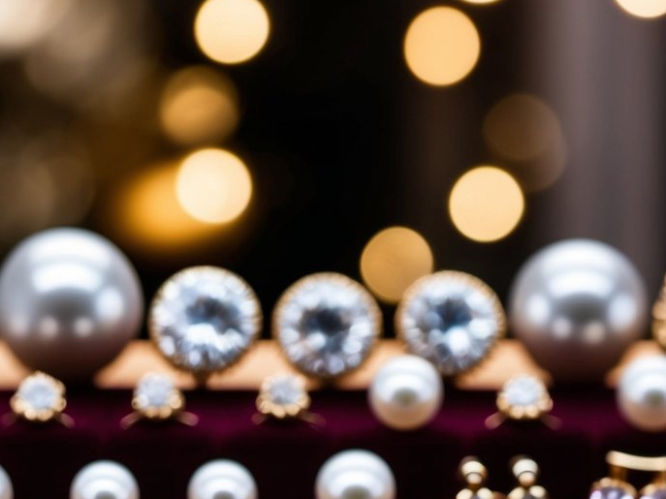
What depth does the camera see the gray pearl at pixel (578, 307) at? 235 millimeters
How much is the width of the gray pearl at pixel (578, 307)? 14 millimeters
